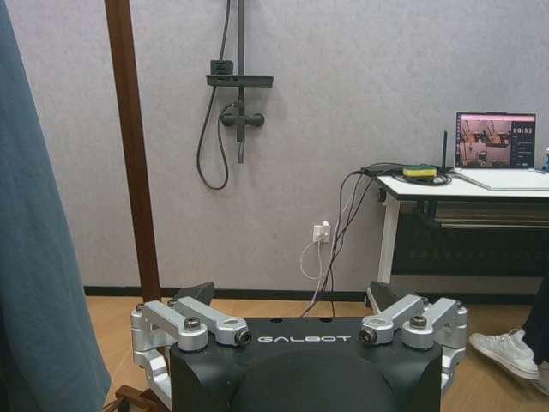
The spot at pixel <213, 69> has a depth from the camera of 1.38 m.
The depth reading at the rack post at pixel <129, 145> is 0.81 m.
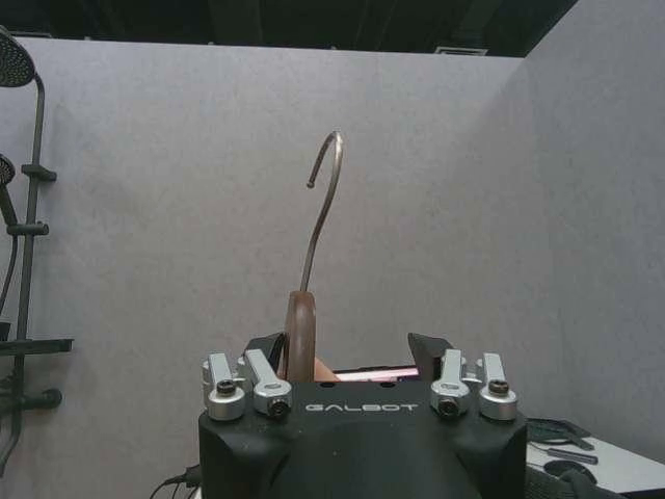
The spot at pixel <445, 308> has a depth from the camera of 1.46 m.
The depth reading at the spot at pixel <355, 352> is 1.39 m.
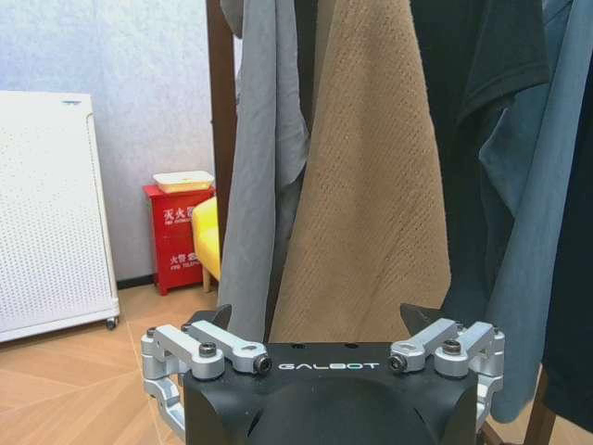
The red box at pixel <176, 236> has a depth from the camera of 1.94 m.
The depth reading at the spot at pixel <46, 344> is 1.54 m.
